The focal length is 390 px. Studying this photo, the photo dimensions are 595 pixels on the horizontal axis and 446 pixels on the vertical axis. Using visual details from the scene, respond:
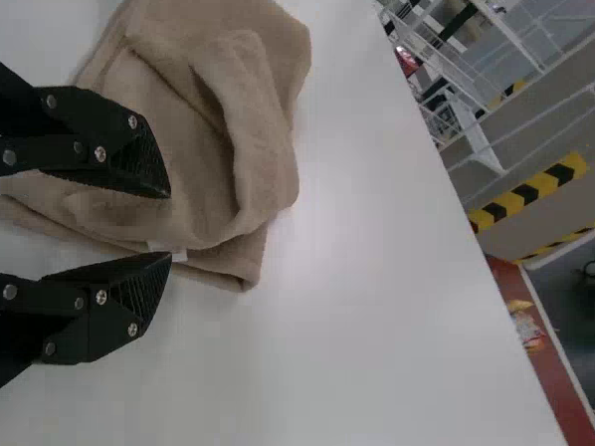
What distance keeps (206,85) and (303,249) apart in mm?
161

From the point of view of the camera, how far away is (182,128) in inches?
12.41

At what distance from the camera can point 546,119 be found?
2.096 meters

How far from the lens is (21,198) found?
217mm

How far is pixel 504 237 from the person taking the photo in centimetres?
245.3

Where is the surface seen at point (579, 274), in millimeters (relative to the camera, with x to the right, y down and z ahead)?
(2748, 501, 3737)

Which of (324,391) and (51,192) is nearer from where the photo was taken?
(51,192)

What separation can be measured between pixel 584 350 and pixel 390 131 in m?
3.174

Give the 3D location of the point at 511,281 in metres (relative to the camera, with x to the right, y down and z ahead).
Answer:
(1.496, 0.408, 2.693)

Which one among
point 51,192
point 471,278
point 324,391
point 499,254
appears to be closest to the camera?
point 51,192

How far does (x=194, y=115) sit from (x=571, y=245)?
3.086m

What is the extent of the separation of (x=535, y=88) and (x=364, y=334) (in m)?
2.434

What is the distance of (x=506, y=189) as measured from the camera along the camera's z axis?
2204 millimetres

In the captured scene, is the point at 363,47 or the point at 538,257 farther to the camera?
the point at 538,257

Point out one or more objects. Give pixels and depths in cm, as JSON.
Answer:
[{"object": "towel", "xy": [200, 115], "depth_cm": 33.3}]

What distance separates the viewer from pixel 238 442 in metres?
0.222

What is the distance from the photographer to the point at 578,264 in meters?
3.895

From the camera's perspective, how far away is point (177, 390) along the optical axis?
218 mm
